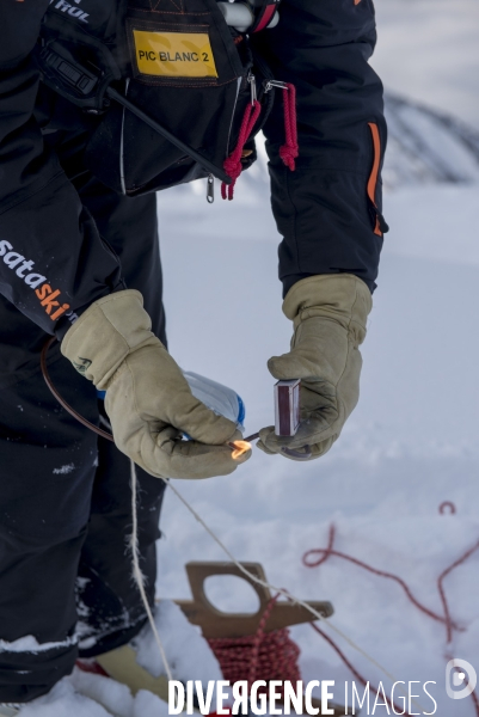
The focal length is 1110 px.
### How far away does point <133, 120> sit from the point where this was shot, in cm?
about 113.4 centimeters

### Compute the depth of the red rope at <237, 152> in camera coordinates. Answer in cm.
about 118.3 centimeters

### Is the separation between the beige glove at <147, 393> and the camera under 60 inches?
yes

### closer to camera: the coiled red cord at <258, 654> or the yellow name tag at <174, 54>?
the yellow name tag

